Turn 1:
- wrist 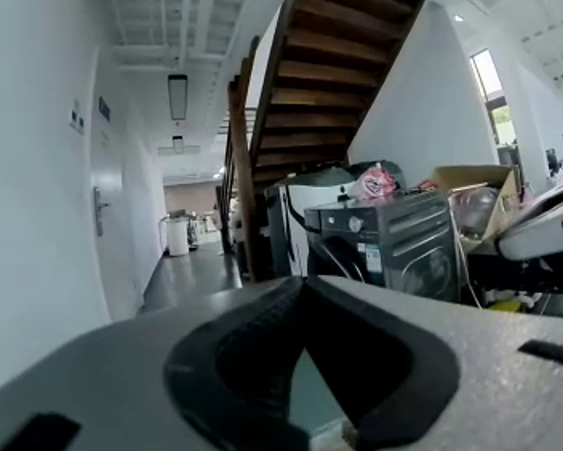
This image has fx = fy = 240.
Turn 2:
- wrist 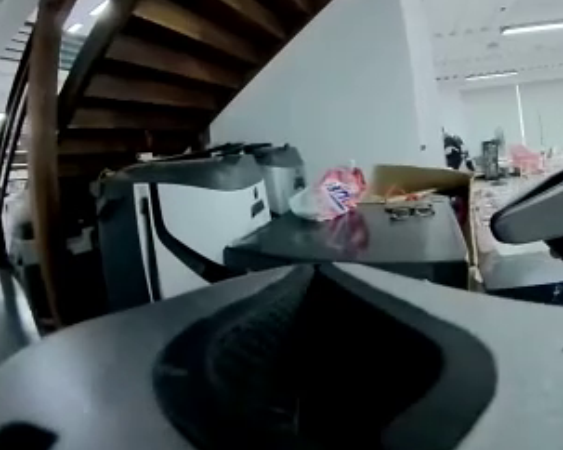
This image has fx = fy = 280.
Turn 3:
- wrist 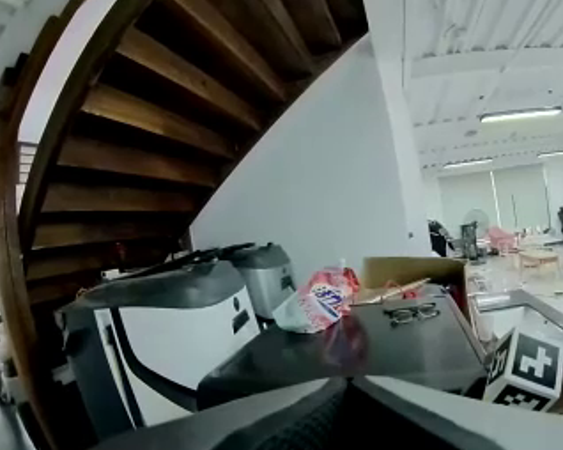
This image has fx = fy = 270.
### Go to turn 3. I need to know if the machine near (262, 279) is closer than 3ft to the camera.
no

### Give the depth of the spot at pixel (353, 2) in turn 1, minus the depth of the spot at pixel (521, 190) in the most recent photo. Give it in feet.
-8.4ft

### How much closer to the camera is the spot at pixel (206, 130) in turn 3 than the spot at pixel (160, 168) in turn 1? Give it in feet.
9.0ft

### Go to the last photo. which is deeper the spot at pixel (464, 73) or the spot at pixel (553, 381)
the spot at pixel (464, 73)

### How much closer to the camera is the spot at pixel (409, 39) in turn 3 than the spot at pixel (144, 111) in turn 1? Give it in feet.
5.2ft

